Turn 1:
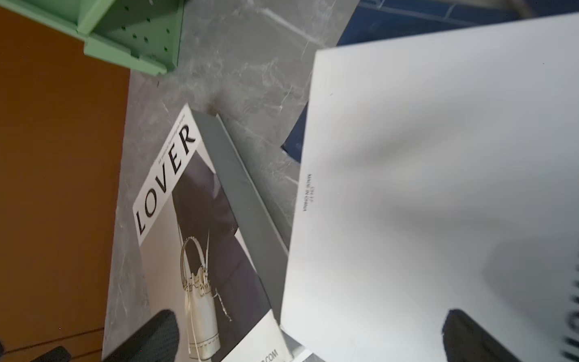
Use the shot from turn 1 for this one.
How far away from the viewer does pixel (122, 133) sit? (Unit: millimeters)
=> 627 millimeters.
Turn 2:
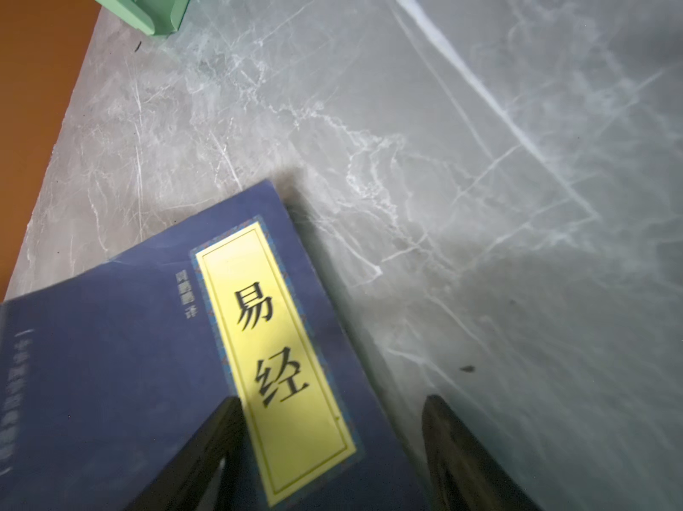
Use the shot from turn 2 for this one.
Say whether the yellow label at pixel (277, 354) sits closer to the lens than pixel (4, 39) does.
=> Yes.
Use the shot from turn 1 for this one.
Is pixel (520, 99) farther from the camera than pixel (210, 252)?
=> No.
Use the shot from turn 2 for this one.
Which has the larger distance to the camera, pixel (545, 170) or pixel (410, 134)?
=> Pixel (410, 134).
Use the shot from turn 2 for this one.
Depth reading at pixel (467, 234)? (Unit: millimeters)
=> 104 millimeters.
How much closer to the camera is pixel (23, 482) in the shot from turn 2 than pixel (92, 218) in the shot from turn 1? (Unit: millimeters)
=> 478 millimeters.
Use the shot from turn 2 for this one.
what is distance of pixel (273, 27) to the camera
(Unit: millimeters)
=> 175 millimeters.
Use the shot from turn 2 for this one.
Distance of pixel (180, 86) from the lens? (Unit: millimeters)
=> 215 millimeters.
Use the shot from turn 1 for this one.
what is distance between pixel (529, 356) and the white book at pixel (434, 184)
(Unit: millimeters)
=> 68 millimeters.
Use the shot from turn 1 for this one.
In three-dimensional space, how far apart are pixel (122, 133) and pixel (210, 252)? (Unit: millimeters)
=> 503 millimeters.
